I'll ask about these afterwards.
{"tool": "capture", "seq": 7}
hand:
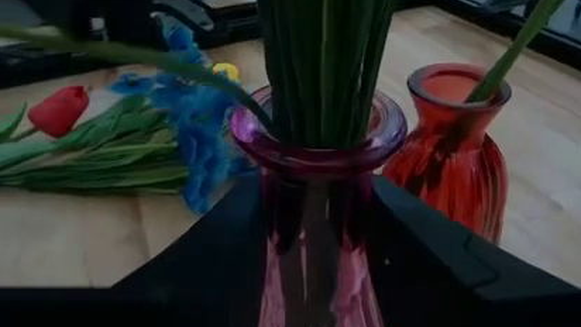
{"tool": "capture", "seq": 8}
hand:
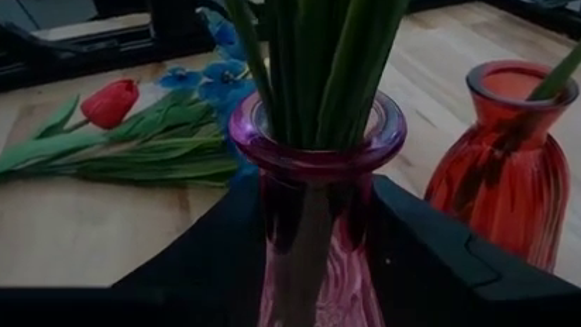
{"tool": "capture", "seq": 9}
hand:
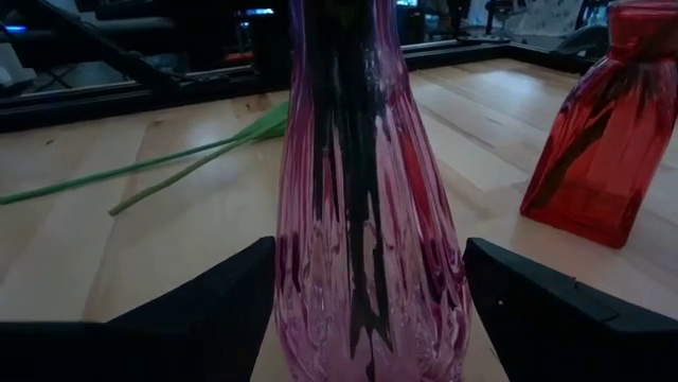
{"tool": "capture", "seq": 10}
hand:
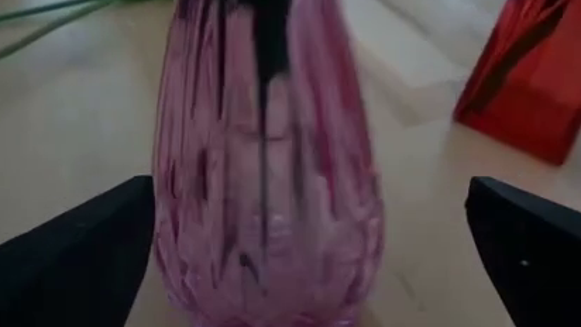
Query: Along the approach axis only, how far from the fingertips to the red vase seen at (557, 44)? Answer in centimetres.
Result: 8.5
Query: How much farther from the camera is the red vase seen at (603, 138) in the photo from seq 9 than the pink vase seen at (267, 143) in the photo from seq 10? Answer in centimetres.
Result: 6.5
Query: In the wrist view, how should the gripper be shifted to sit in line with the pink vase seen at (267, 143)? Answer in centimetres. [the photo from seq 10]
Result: 1.2 left, then 1.6 up
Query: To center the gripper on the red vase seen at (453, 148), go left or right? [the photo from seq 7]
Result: right
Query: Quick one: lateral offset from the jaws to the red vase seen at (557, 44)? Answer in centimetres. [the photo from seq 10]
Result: 10.3 right
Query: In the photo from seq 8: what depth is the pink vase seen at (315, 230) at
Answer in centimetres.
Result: 9.0
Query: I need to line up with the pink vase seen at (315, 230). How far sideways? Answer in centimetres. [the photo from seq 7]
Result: 0.2 left
